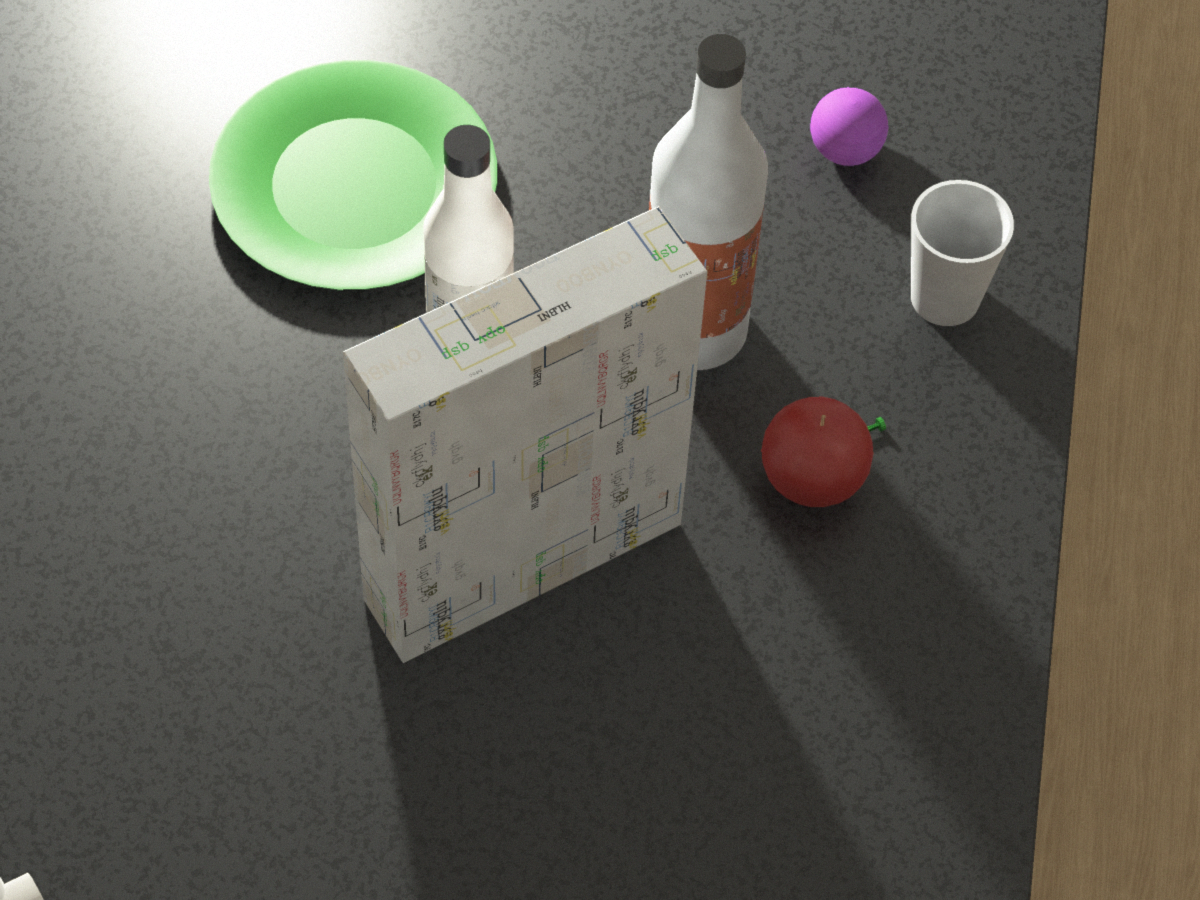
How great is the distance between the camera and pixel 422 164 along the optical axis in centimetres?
211.0

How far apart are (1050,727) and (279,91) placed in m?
1.050

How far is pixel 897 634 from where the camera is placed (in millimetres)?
1920

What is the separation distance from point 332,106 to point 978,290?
1.635ft

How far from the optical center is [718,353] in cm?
201.4

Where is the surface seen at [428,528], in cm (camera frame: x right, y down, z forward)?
(-10.5, 4.8, 177.0)

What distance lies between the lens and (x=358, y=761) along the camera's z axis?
1.859 m

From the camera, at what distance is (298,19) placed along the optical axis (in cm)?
218.5

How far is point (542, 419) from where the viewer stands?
1.740 meters

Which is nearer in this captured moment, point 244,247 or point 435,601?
point 435,601

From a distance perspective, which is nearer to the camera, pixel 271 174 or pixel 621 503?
pixel 621 503

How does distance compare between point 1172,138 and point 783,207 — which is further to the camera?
point 1172,138

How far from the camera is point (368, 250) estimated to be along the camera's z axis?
2.066 metres

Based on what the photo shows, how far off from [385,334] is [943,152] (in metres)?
0.616

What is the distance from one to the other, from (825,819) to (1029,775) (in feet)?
0.453

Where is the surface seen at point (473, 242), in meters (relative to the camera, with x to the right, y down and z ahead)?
(-0.083, -0.136, 1.888)

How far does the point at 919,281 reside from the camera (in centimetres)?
202.1

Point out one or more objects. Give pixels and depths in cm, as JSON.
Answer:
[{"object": "plate", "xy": [337, 171], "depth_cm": 210.5}, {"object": "cup", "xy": [956, 249], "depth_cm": 205.6}]
